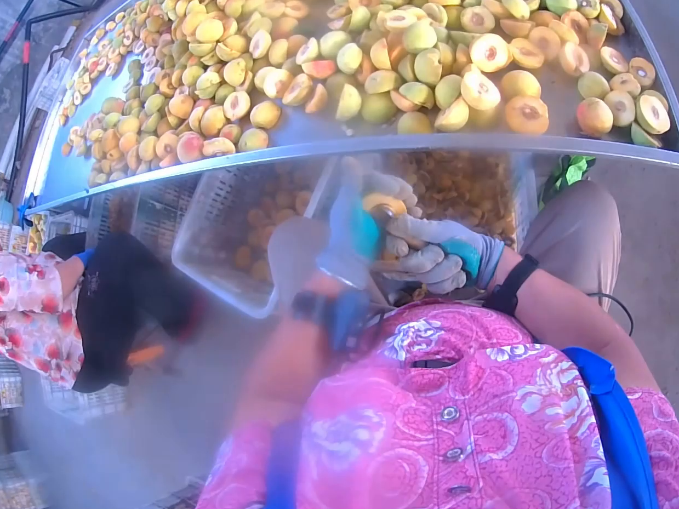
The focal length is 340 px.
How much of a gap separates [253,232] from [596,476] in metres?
1.005

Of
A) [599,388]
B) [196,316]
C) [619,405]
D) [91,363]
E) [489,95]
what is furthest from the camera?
[196,316]

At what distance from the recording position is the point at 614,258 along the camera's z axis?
377 millimetres

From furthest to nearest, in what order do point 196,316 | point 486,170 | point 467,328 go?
point 196,316 → point 486,170 → point 467,328

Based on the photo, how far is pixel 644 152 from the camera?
0.328m

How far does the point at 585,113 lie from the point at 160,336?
4.613ft

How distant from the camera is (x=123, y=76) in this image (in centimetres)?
93.0

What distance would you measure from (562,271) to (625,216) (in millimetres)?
521

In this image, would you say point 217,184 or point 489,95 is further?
point 217,184

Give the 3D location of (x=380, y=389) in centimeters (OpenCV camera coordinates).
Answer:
(3.3, 11.2, 26.3)

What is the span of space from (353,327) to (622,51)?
2.499 feet

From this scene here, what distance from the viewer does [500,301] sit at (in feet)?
1.220

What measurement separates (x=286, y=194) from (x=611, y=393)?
894 millimetres

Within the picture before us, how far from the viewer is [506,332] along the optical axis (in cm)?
32.4

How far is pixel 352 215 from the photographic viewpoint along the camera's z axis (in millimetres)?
392

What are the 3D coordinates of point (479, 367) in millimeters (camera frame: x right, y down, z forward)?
(120, 97, 261)

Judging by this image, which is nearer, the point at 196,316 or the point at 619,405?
the point at 619,405

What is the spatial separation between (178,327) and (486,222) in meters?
1.072

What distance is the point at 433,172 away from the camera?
75.2 cm

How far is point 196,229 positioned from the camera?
84.0 cm

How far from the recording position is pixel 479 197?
2.238 ft

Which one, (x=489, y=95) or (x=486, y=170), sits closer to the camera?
(x=489, y=95)

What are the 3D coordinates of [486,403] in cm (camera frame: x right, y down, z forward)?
(11.0, 11.2, 21.8)
